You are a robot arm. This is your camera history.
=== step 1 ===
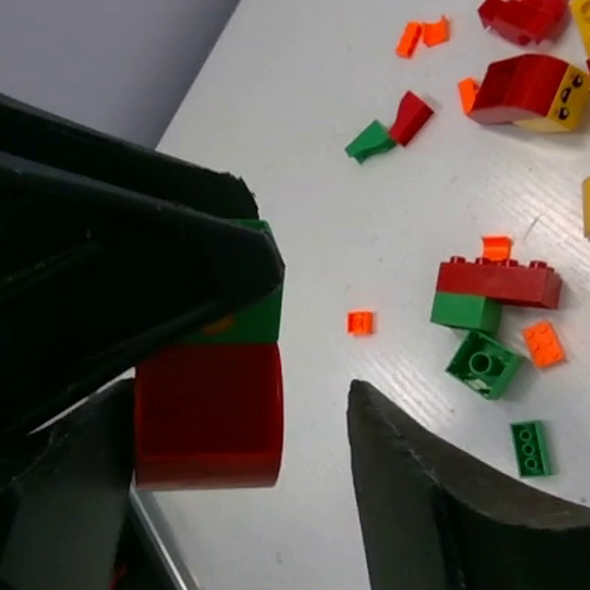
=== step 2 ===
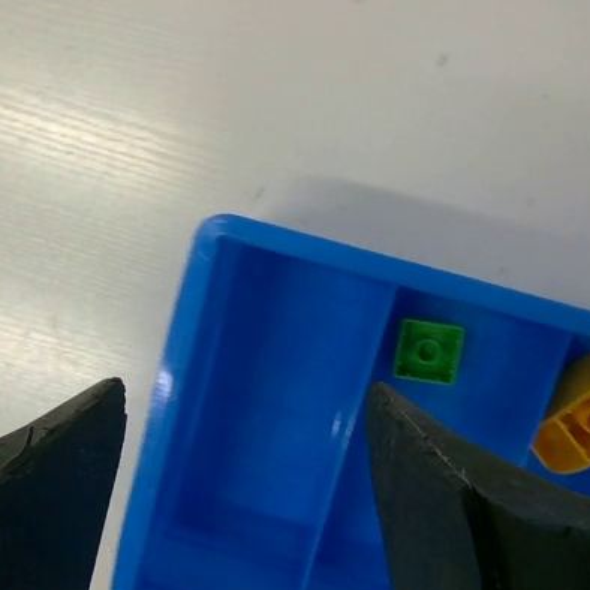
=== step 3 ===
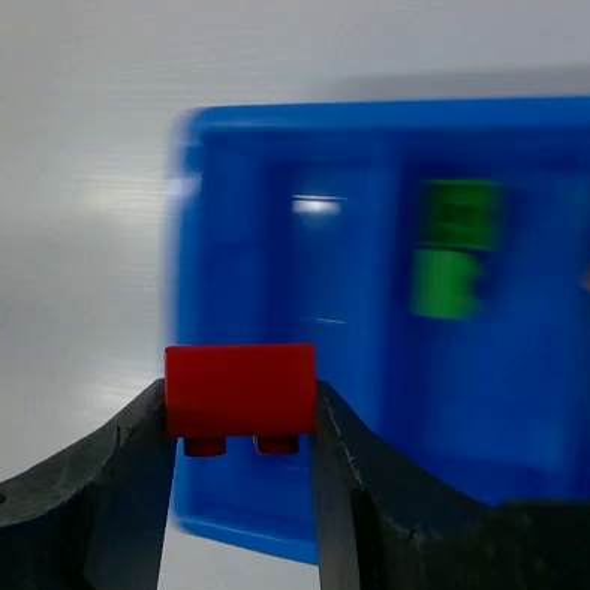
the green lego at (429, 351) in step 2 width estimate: 3.2 centimeters.
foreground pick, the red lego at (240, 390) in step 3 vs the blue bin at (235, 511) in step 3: The red lego.
